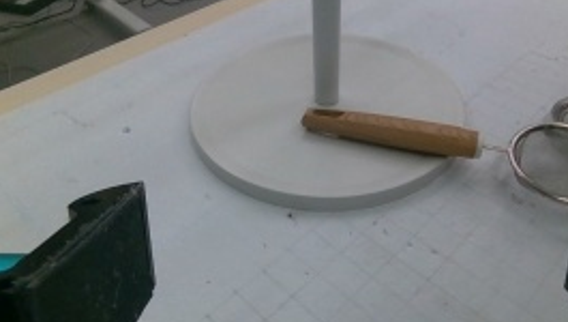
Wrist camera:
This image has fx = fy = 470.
**Question:** Between the spot at pixel (153, 46) and the spot at pixel (243, 205), which is further from where the shot was taken?
**Answer:** The spot at pixel (153, 46)

**Question:** Is the spot at pixel (414, 241) nearer to the camera than the spot at pixel (547, 149), or the other way round?
**Answer:** The spot at pixel (414, 241)

**Question:** What distance is the spot at pixel (148, 44) from the camera at? Round it.
**Answer:** 46 cm

**Question:** Quick one: depth of the spot at pixel (449, 31)? Round it.
**Answer:** 46 cm

**Question:** What depth does the camera see the spot at pixel (399, 46) at? Round it.
**Answer:** 41 cm

**Question:** how far away is the spot at pixel (399, 46) from the spot at pixel (449, 31)
Round it.
**Answer:** 8 cm

